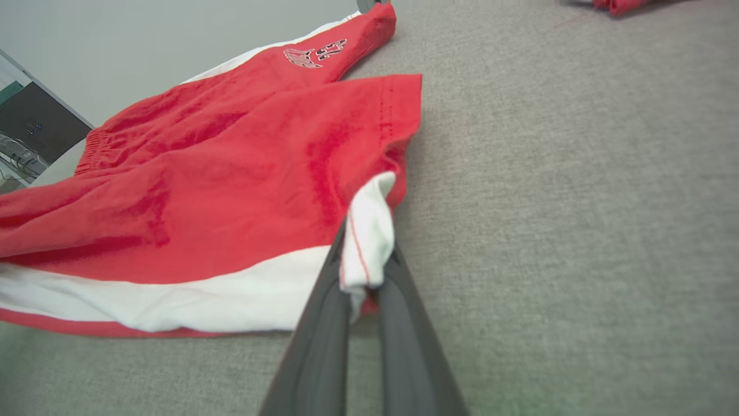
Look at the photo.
**Please tell me the depth of pixel column 180, row 356 as seen from the camera.**
about 4.9 in

**Need depth of pixel column 664, row 173 from the camera.**
about 3.8 in

**does the camera sit more than 6.7 in from pixel column 683, row 144**
nope

**Range to pixel column 607, row 176?**
about 4.1 in

**Check whether the distance from the camera to pixel column 410, row 210 is below 10 in.**
yep

